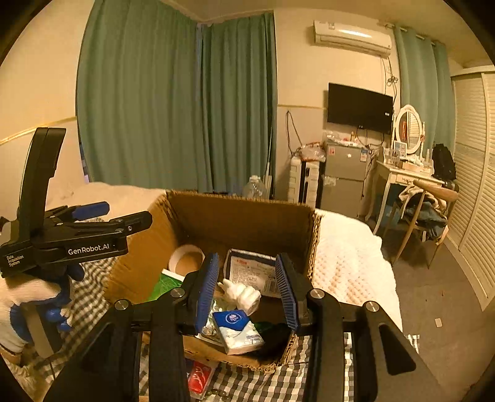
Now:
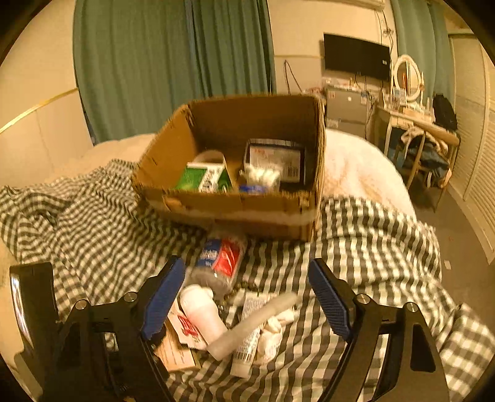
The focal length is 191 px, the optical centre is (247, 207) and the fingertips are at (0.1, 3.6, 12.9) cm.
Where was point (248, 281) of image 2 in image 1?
[219, 389]
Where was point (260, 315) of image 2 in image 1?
out of view
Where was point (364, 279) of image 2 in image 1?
out of view
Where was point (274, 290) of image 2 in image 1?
[242, 400]
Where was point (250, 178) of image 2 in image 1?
[227, 294]
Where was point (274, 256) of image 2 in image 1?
[245, 372]
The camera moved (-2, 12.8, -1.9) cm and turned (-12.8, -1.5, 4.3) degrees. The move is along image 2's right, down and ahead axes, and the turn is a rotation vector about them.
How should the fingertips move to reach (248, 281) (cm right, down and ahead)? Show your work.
Match in image 1: (219, 389)
Lens distortion: too large to triangulate
Depth by eye ≈ 26.8 cm
Right of the camera ≈ 0.2 cm
Down from the camera ≈ 11.0 cm
Offset = (right, down, depth) - fingertips = (0.2, 11.0, 26.8) - (0.1, 3.6, 12.9) = (0.1, 7.4, 13.9) cm
Between the fingers? no
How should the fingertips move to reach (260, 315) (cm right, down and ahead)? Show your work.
Match in image 1: out of view, so can't triangulate
Depth by eye ≈ 18.5 cm
Right of the camera ≈ 1.4 cm
Down from the camera ≈ 11.9 cm
Offset = (right, down, depth) - fingertips = (1.4, 11.9, 18.5) - (0.1, 3.6, 12.9) = (1.3, 8.3, 5.6) cm
Between the fingers? no
